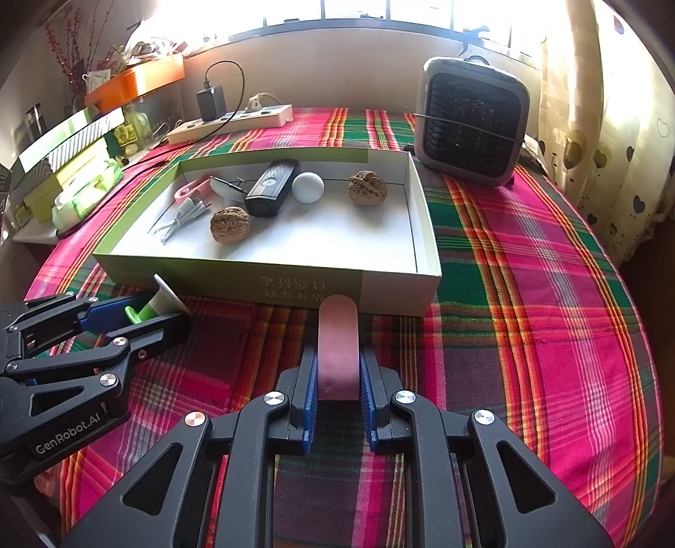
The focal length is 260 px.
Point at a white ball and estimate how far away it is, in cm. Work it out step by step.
Pixel: (308, 187)
Opposite edges: (291, 188), (324, 188)
Size in pixels = 324 - 291 = 33 px
Actual size ≈ 2.6 cm
Depth = focal length × actual size / size in pixels = 260 × 2.6 / 33 = 20.5 cm
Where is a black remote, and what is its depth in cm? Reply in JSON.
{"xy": [271, 189], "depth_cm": 18.5}
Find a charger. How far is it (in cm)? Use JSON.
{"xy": [210, 104], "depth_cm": 35.1}
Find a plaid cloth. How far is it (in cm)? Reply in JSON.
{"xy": [527, 296], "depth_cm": 14.5}
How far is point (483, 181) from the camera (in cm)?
22.6
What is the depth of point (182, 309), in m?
0.123
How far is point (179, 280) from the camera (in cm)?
13.7
